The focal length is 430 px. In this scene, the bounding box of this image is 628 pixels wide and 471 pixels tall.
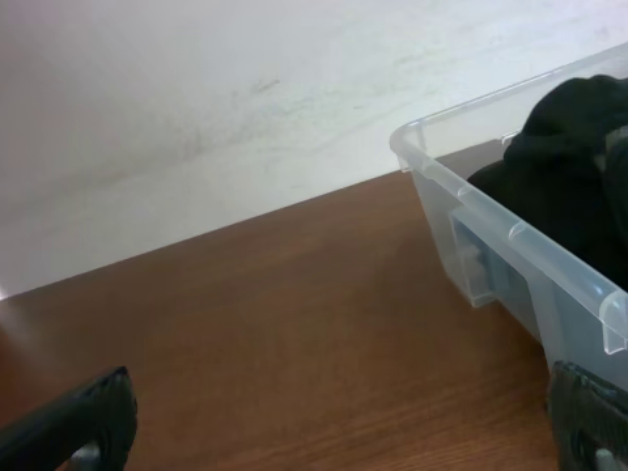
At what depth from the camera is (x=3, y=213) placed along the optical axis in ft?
2.071

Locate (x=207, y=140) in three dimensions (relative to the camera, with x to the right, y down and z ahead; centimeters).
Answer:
(-14.4, -12.9, 59.1)

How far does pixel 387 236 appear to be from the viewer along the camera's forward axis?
1.560 feet

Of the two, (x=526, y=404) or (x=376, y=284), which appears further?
(x=376, y=284)

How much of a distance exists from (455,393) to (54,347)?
46.6cm

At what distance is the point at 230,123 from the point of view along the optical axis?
22.87 inches

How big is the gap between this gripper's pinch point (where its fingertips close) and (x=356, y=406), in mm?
224

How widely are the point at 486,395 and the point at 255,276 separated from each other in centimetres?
29.6

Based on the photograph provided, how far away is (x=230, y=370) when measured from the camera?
0.377m

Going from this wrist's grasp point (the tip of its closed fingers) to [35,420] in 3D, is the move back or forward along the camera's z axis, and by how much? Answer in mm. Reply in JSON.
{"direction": "back", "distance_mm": 24}

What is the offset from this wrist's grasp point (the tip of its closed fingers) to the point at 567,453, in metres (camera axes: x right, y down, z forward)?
(0.046, 0.011, -0.012)

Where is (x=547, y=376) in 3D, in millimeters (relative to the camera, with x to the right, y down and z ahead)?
(152, 92, 265)

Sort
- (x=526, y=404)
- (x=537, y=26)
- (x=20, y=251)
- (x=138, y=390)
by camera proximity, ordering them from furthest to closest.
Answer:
(x=20, y=251)
(x=537, y=26)
(x=138, y=390)
(x=526, y=404)

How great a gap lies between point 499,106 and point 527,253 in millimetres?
212

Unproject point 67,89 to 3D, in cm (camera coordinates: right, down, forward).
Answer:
(-31.0, -18.4, 55.6)

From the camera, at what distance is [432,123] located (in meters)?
0.342

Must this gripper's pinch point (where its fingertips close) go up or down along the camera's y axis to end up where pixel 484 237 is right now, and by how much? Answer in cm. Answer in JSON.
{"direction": "up", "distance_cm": 3.3}

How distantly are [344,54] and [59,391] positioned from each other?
1.630 feet

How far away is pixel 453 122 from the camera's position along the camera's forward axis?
0.344 meters

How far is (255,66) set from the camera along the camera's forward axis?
1.798 ft

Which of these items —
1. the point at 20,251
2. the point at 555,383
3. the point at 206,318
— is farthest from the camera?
the point at 20,251

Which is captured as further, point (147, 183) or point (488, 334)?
point (147, 183)

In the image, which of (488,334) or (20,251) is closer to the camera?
(488,334)

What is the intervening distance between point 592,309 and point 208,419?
0.953ft

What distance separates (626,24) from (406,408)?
1.930 feet

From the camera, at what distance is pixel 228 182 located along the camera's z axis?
0.620 m

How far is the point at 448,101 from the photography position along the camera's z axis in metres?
0.574
